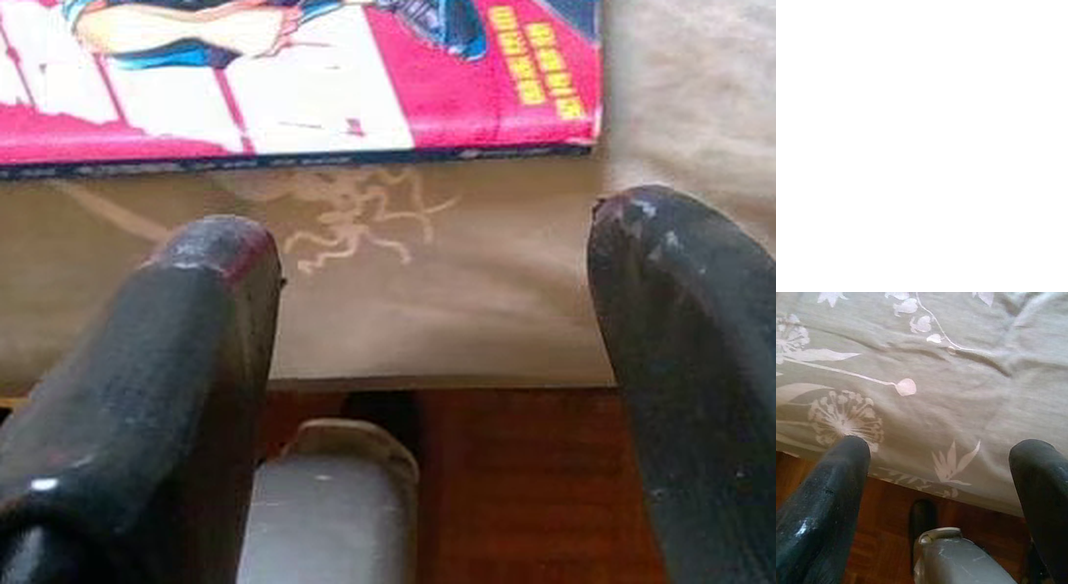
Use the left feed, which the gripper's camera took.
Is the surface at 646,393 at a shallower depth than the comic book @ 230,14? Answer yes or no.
yes

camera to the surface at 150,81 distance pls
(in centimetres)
21.6 centimetres or so.

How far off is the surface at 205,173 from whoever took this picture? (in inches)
Approximately 8.8 inches.

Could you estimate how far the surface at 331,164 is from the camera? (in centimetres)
Looks like 21.6 centimetres.

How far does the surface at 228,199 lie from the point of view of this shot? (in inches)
8.9 inches.

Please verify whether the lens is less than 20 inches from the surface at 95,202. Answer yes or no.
yes

